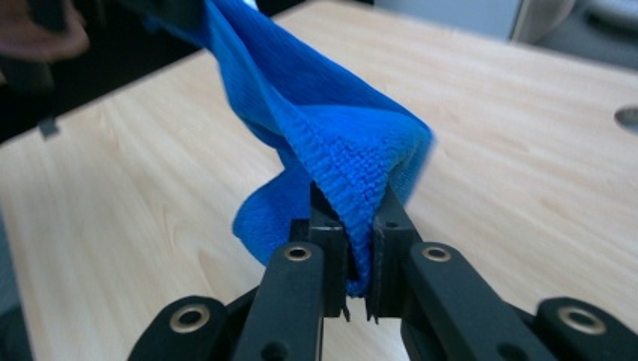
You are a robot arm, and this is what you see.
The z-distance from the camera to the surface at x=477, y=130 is 13 in.
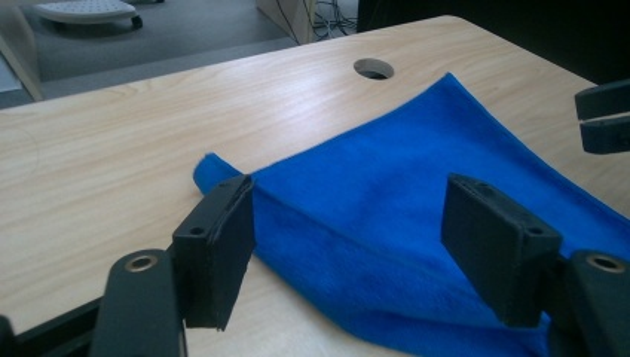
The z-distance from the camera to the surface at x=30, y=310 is 7 in.
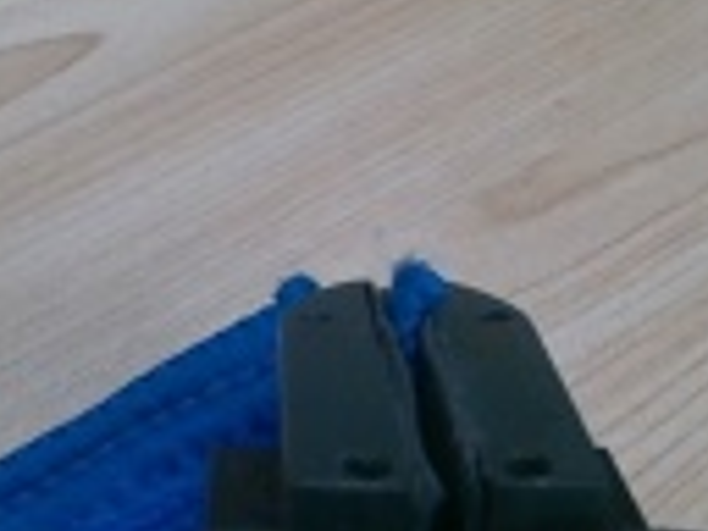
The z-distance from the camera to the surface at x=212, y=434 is 5 in.
